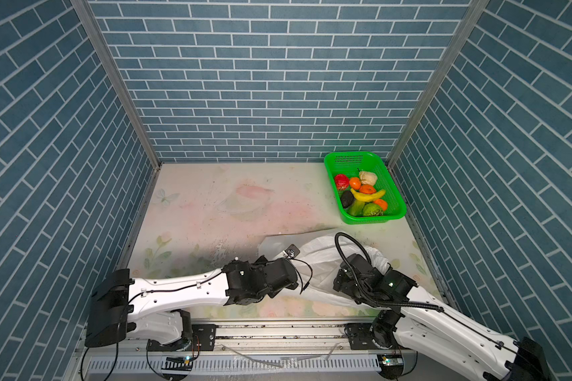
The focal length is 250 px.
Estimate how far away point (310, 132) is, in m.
1.15
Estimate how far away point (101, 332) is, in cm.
40.1
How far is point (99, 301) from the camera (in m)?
0.45
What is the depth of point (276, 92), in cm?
98.4
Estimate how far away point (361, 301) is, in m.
0.72
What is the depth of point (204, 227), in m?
1.02
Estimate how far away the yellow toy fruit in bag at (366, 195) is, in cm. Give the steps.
Edge pixels: (352, 194), (381, 196)
Actual span ≈ 12.4 cm
Apparent span = √((381 - 352)² + (196 - 194)²) = 29 px
Distance = focal length × actual span / apparent span = 250 × 12.4 / 29 = 106.9 cm
